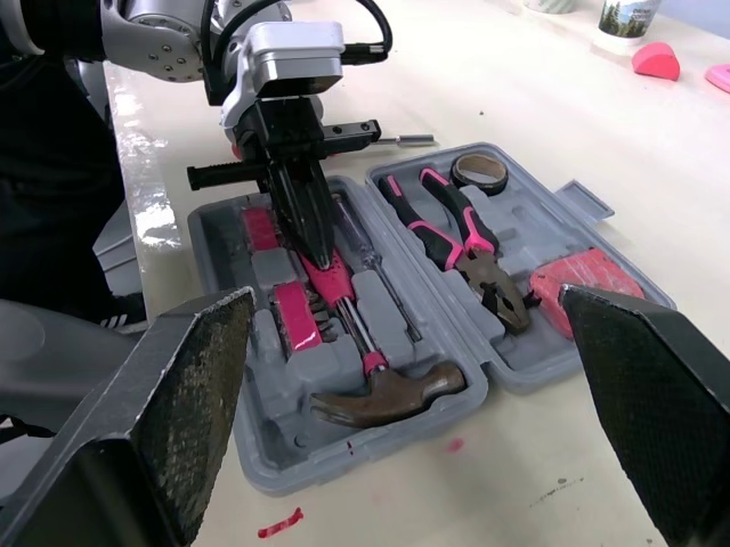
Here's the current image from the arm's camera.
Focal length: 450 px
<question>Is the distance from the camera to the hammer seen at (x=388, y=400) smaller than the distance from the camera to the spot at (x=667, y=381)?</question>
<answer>No.</answer>
